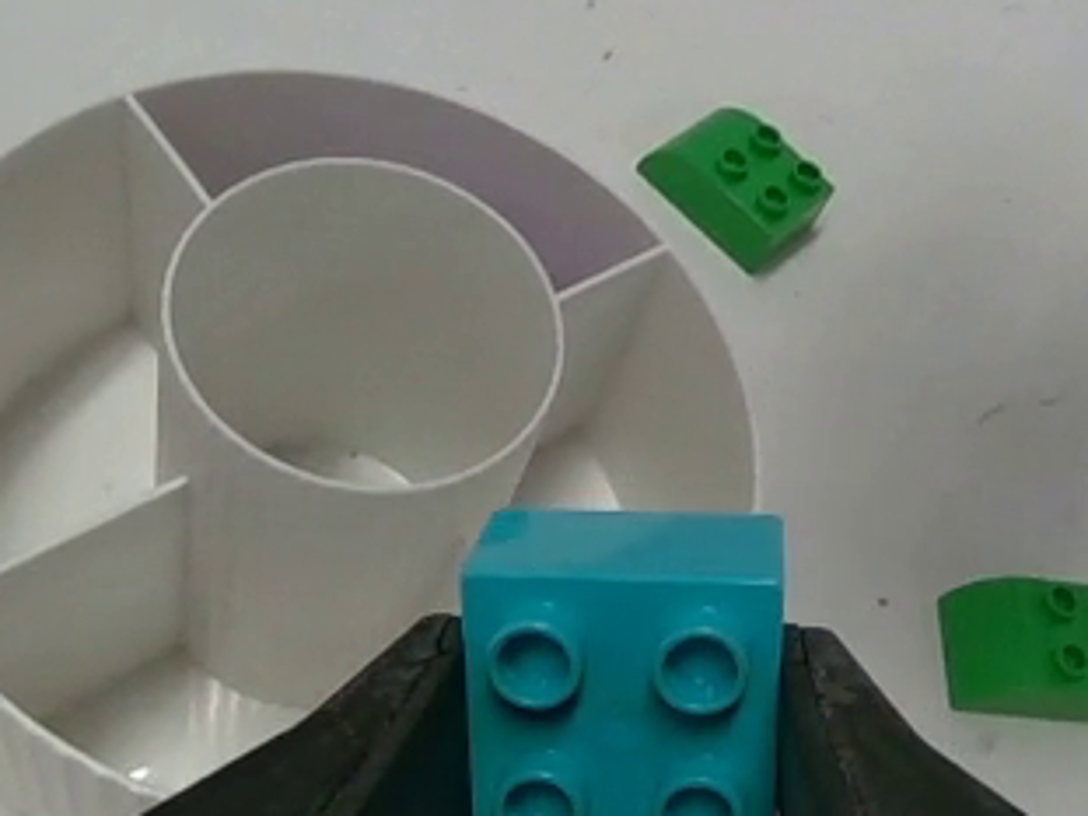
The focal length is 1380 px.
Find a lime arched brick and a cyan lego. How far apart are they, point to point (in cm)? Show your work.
Lime arched brick: pixel (1033, 642), depth ≈ 34.6 cm
Cyan lego: pixel (620, 632), depth ≈ 13.2 cm
Offset in the image plane ≈ 9.8 cm
Depth offset = 34.6 − 13.2 = 21.4 cm
Straight-line distance = √(offset in the image plane² + depth offset²) = √(9.8² + 21.4²) = 23.5 cm
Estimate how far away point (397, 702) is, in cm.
11.7
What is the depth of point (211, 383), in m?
0.243
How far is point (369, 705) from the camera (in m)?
0.115
